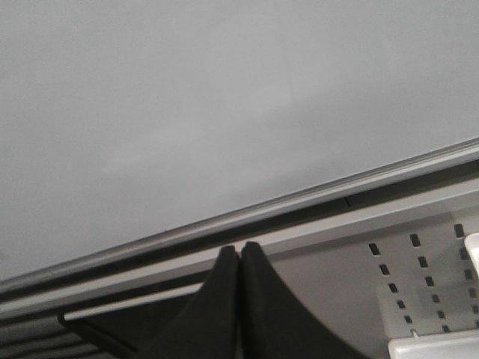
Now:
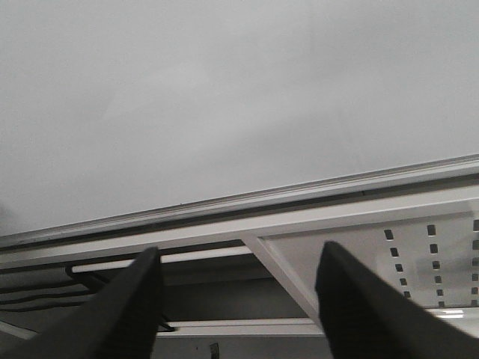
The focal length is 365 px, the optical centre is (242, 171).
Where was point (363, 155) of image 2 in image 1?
[331, 162]
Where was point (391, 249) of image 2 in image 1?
[381, 266]
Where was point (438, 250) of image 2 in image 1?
[428, 264]
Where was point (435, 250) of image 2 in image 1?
[425, 264]
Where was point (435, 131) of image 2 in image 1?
[393, 132]
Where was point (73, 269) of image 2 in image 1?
[65, 317]
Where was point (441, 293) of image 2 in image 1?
[442, 315]
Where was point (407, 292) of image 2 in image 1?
[407, 317]
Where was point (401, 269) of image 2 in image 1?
[396, 289]
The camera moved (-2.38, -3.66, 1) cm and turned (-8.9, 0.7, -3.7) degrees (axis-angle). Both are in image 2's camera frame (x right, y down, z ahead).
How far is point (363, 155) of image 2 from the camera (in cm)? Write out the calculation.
In image 1: (331, 162)
Lens distortion: small
Corrected for the turn = (331, 162) rotated by (8.9, -0.7, 3.7) degrees = (330, 110)
Parallax in y = 110 - 155 = -45 px
Pixels from centre = 110 - 171 = -61 px
Depth = (focal length × move down - pixels from centre × move ahead) / parallax = (365 × (-3.66) - (-61) × 1) / (-45) = (-1335.9 - (-61)) / (-45) = -1274.9 / (-45) = 28.3 cm
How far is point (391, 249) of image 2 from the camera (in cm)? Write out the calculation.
In image 1: (381, 266)
Lens distortion: small
Corrected for the turn = (381, 266) rotated by (8.9, -0.7, 3.7) degrees = (368, 215)
Parallax in y = 215 - 249 = -34 px
Pixels from centre = 215 - 171 = 44 px
Depth = (focal length × move down - pixels from centre × move ahead) / parallax = (365 × (-3.66) - 44 × 1) / (-34) = (-1335.9 - 44) / (-34) = -1379.9 / (-34) = 40.6 cm
